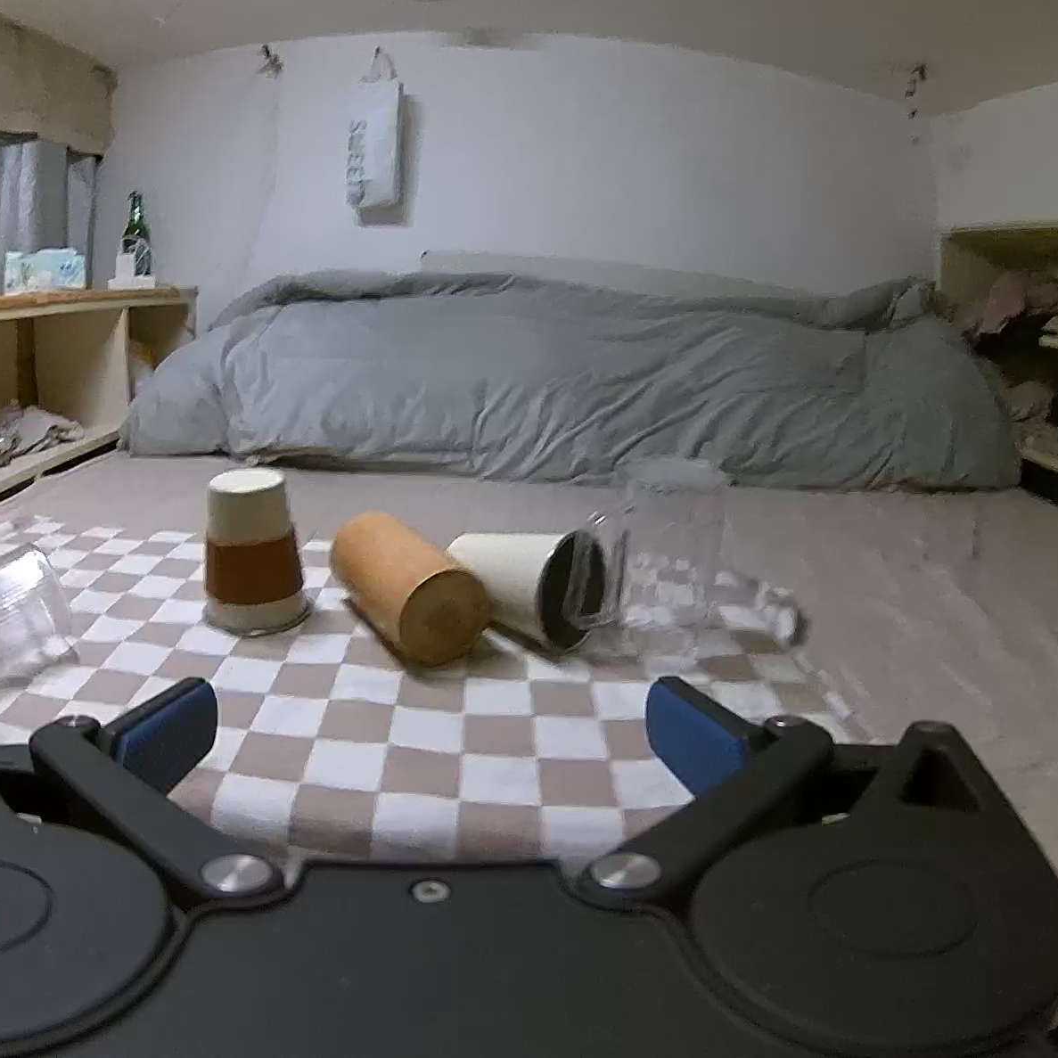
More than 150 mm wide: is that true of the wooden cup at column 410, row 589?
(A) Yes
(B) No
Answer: (B)
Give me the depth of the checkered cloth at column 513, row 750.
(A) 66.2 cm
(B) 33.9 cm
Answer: (B)
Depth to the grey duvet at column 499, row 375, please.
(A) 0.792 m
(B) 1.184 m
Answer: (B)
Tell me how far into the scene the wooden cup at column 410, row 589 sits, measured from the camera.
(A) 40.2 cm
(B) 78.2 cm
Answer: (A)
